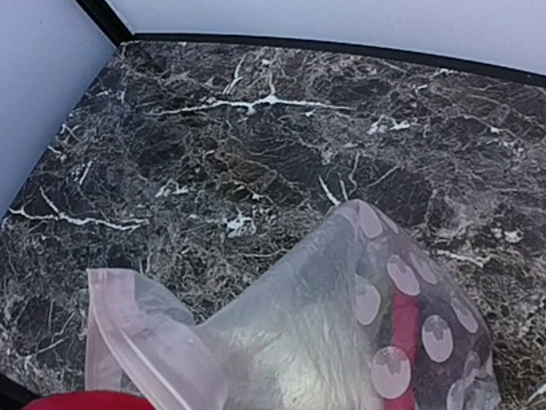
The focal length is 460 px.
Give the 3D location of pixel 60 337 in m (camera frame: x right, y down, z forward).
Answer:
(-0.240, 0.154, 0.470)

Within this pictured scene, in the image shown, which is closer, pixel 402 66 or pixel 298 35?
pixel 402 66

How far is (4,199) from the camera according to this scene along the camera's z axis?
2.198 feet

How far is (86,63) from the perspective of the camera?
2.427ft

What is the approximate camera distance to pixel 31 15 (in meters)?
0.625

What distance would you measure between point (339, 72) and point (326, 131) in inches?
3.31

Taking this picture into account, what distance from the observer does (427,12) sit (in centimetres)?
44.7

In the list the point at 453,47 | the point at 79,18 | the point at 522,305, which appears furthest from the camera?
the point at 79,18

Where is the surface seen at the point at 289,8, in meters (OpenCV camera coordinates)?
(0.025, -0.247, 0.544)

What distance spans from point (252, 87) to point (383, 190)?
223 millimetres

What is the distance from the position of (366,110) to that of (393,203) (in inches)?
4.56

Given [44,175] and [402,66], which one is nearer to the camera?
[402,66]

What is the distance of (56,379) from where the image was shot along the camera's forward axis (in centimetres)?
44.2

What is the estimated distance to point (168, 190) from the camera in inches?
20.44

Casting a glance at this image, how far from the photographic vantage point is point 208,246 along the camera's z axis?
461 millimetres

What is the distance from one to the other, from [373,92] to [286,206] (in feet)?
0.519

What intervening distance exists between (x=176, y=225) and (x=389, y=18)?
0.335m

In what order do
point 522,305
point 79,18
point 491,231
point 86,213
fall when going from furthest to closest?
point 79,18 > point 86,213 > point 491,231 > point 522,305

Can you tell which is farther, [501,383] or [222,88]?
[222,88]

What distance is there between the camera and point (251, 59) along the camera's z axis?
1.896 feet

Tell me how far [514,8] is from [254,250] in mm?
354

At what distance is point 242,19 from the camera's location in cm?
60.8

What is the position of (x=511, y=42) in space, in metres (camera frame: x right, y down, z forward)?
(0.254, -0.167, 0.416)
